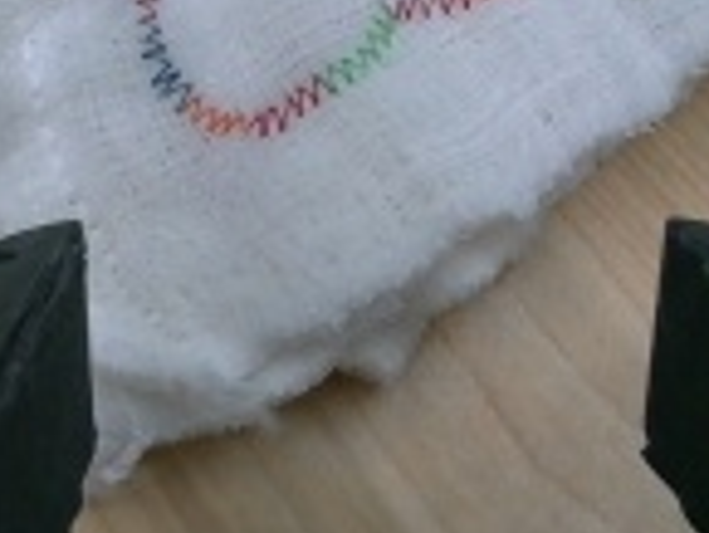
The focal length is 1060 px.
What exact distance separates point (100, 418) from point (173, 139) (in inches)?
1.41

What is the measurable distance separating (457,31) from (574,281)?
4.0cm

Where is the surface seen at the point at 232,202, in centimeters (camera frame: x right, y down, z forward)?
(-1.6, -0.8, 13.3)

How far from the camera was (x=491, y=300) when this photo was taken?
0.500ft

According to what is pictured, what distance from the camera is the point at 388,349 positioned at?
0.142m

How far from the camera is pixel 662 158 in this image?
0.549 ft

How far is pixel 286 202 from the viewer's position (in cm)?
13.4

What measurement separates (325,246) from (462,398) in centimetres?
3.0

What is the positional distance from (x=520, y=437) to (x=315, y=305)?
0.114ft

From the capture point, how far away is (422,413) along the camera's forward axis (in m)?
0.144

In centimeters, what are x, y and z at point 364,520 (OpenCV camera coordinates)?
(0.1, 3.2, 13.7)

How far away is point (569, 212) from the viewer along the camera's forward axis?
0.160 metres

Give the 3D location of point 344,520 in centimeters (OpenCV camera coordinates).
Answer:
(-0.1, 3.2, 13.7)

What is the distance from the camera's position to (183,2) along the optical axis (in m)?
0.137

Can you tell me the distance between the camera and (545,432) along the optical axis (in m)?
0.146

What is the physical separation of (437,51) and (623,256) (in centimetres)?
4.3

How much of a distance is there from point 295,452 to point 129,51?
5.6cm

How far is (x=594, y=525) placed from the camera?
0.468 feet
